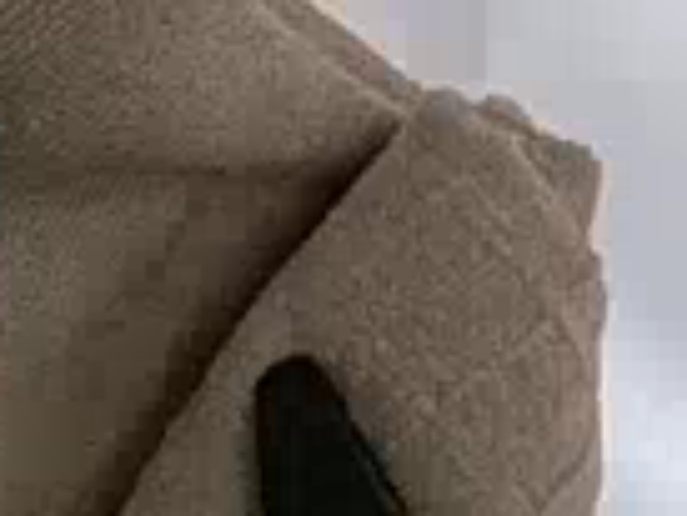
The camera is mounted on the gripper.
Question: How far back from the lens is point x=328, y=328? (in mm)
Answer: About 212 millimeters.

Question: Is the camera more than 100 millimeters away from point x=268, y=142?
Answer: Yes.

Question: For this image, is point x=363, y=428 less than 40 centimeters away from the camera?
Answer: Yes.

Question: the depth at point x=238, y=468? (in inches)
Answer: About 8.1 inches.

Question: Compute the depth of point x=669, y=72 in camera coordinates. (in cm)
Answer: About 42.8 centimeters.

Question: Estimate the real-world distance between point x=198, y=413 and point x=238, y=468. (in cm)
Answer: About 1.6 centimeters.

